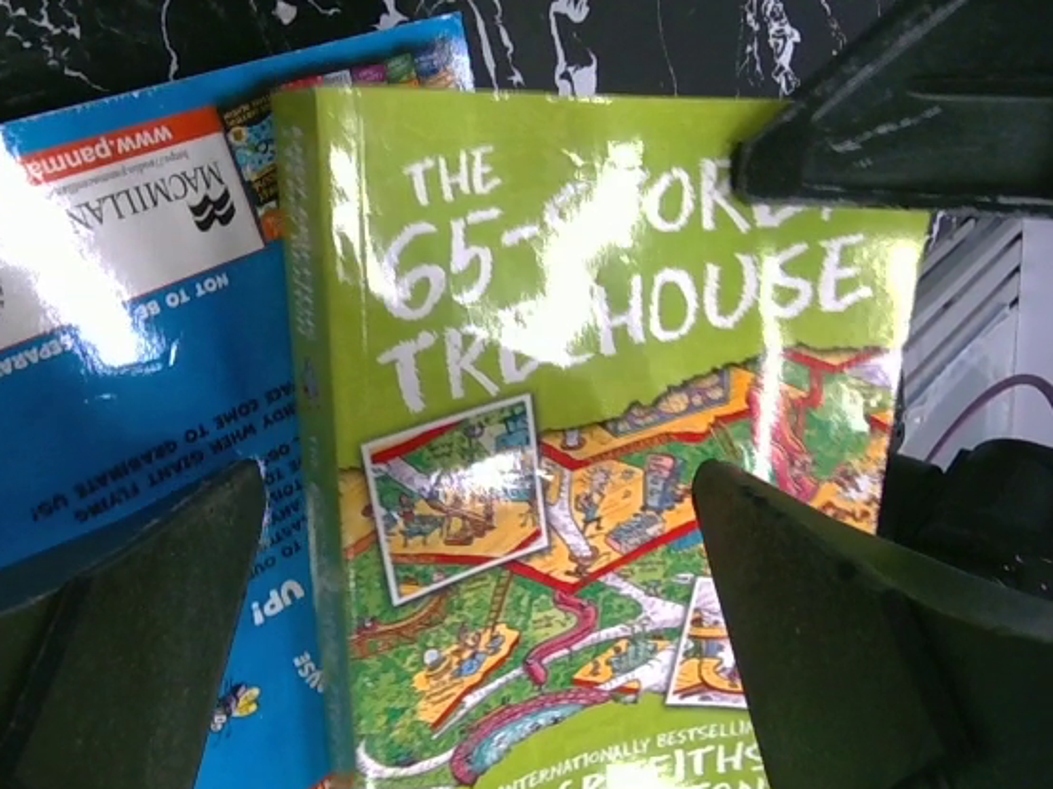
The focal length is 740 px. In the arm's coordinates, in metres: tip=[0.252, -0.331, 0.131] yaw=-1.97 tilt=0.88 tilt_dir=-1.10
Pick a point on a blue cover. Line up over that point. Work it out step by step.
Blue cover: pixel (86, 354)
Spot straight below the gripper: (481, 471)
Gap right in the picture ≈ -0.064 m
Gap up in the picture ≈ 0.025 m
Picture right, in the arm's axes = (cos(yaw), sin(yaw)) = (cos(-1.97), sin(-1.97)) = (-0.389, -0.921)
Picture up, in the arm's axes = (-sin(yaw), cos(yaw)) = (0.921, -0.389)
Move = gap right × picture right + gap up × picture up = -0.064 × (-0.389, -0.921) + 0.025 × (0.921, -0.389) = (0.048, 0.049) m
Target = tip + move = (0.252, -0.331) + (0.048, 0.049) = (0.300, -0.282) m
Distance to move = √(0.048² + 0.049²) = 0.069 m
Lined up to begin with (within 0.02 m)? 0.069 ≥ 0.02, so no
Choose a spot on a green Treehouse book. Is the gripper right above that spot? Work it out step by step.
Green Treehouse book: pixel (548, 320)
Spot straight below the gripper: (481, 471)
Gap right in the picture ≈ 0.014 m
Gap up in the picture ≈ 0.030 m
Picture right, in the arm's axes = (cos(yaw), sin(yaw)) = (cos(-1.97), sin(-1.97)) = (-0.389, -0.921)
Picture up, in the arm's axes = (-sin(yaw), cos(yaw)) = (0.921, -0.389)
Move = gap right × picture right + gap up × picture up = 0.014 × (-0.389, -0.921) + 0.030 × (0.921, -0.389) = (0.022, -0.025) m
Target = tip + move = (0.252, -0.331) + (0.022, -0.025) = (0.274, -0.356) m
Distance to move = √(0.022² + (-0.025)²) = 0.033 m
Lined up (within 0.02 m)? 0.033 ≥ 0.02, so no
